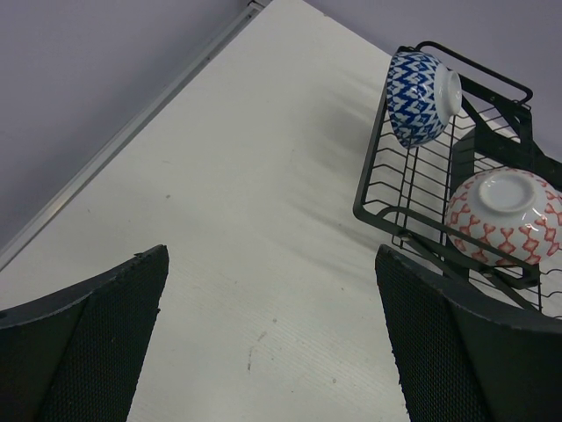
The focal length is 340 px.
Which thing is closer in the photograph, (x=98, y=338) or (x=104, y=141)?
(x=98, y=338)

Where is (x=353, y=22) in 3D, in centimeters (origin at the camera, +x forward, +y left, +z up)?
(62.2, -12.3, 35.0)

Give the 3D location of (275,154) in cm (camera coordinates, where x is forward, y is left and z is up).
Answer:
(47.9, 1.6, 8.3)

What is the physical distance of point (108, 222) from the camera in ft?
1.269

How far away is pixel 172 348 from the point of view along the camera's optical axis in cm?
35.3

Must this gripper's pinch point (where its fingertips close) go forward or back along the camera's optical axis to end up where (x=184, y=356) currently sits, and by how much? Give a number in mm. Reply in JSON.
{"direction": "forward", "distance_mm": 204}

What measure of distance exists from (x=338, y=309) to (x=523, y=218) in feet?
0.714

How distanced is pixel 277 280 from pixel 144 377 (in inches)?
6.71

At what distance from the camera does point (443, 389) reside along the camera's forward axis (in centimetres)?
8.7

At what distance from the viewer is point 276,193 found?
455 millimetres

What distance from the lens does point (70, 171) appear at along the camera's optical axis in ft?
1.421

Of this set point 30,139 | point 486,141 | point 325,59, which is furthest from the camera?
point 325,59

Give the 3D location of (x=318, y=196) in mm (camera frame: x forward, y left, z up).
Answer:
(469, -43, 24)

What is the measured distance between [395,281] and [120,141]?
0.438 m

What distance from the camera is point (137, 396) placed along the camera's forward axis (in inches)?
12.91

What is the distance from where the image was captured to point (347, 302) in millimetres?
420

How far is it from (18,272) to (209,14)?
454mm

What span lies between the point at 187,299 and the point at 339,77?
426 mm

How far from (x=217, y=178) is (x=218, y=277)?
0.129 m

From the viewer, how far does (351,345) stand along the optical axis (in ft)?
1.314

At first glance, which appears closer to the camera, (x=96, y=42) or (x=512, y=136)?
(x=96, y=42)

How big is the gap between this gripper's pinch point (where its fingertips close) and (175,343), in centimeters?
25.8

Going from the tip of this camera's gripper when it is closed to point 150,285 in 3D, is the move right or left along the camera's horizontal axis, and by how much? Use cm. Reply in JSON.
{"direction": "left", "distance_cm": 4.5}

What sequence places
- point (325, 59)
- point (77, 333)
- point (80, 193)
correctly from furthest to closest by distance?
point (325, 59) > point (80, 193) > point (77, 333)

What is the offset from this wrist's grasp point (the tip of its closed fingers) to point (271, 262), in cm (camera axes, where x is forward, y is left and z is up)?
(26.8, 1.0, -3.4)

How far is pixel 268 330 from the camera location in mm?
384

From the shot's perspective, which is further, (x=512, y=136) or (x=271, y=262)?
(x=512, y=136)
